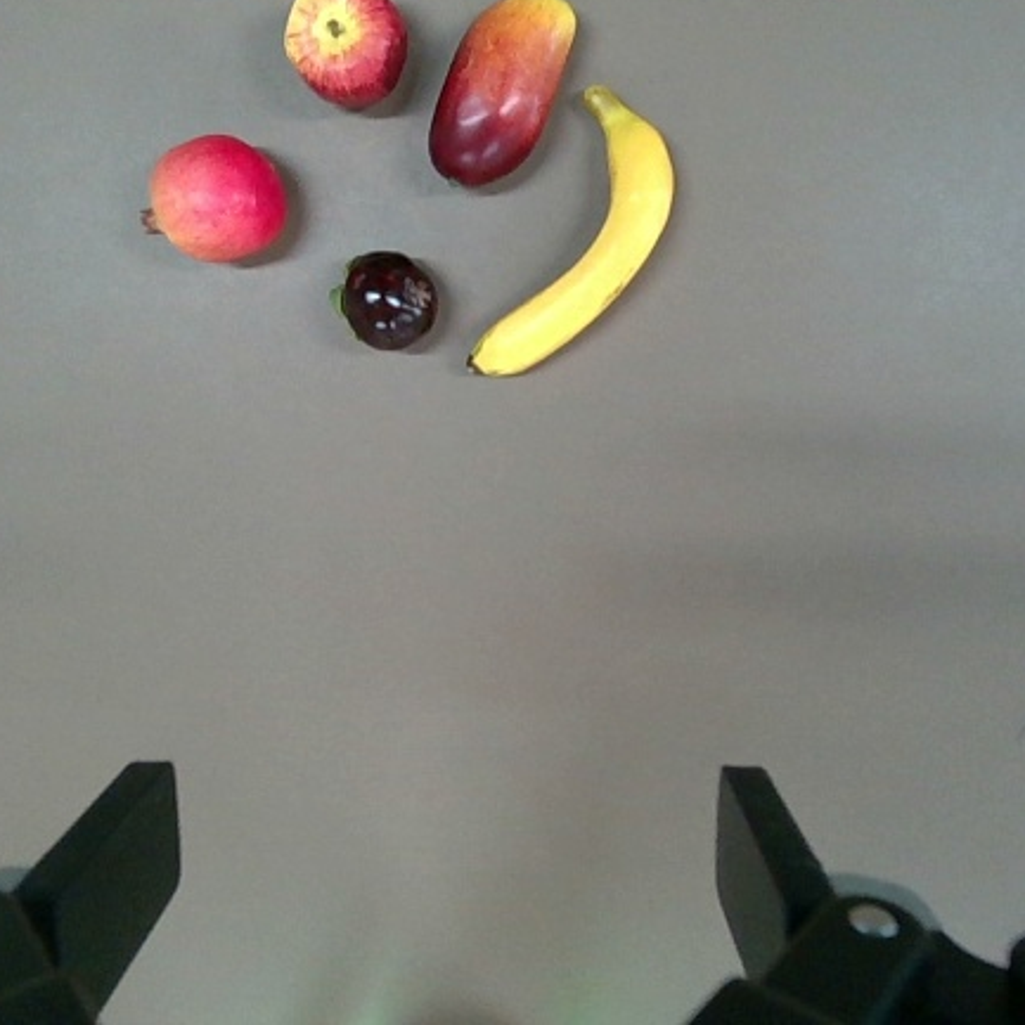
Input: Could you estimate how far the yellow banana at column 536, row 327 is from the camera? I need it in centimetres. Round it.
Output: 57 cm
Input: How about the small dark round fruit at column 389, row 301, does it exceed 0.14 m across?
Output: no
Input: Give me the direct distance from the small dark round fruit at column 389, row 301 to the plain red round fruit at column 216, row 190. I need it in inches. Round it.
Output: 5 in
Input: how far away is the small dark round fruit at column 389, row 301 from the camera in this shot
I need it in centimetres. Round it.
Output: 56 cm
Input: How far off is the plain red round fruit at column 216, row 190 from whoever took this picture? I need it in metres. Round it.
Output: 0.54 m
